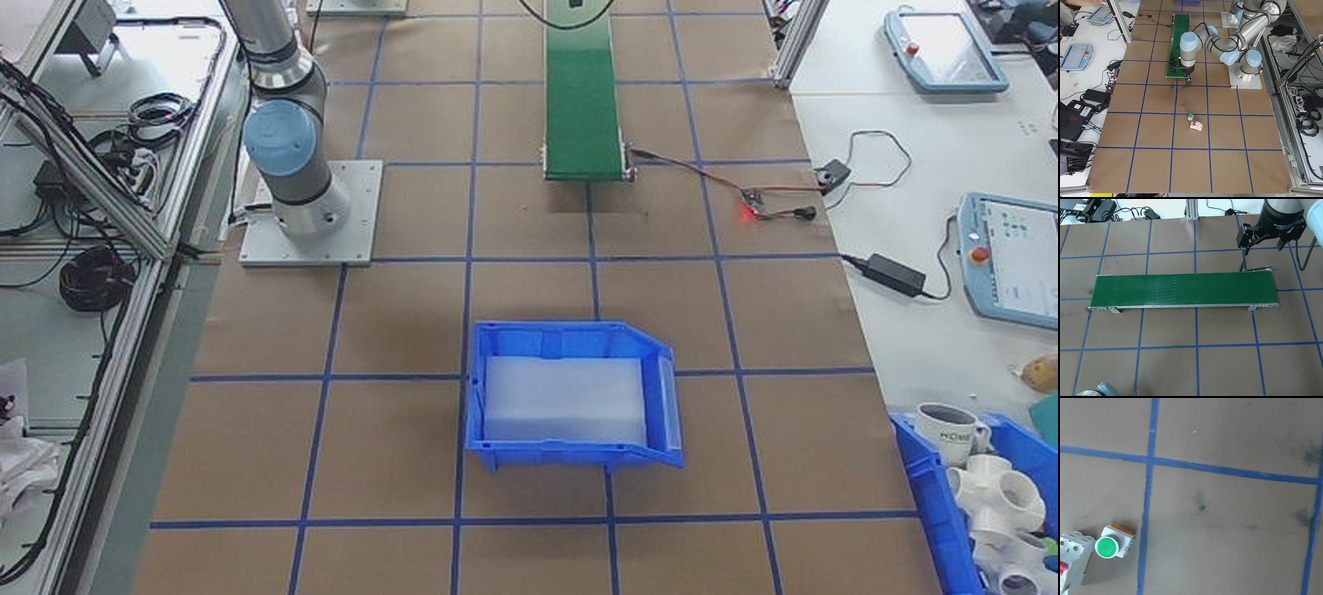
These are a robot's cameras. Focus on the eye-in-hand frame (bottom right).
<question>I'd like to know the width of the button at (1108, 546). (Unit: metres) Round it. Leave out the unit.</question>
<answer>0.03</answer>
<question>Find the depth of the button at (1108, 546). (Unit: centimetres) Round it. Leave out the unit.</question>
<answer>36</answer>
